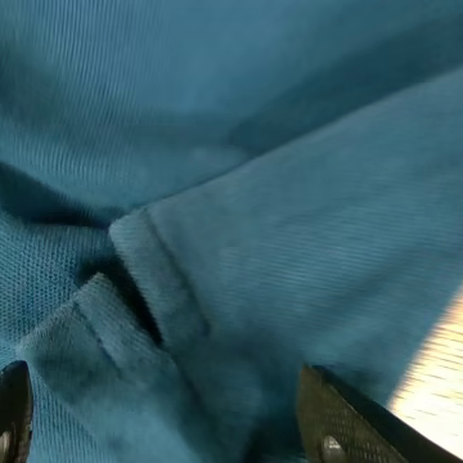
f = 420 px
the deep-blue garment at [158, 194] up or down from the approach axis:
up
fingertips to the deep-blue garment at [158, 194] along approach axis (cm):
4.2
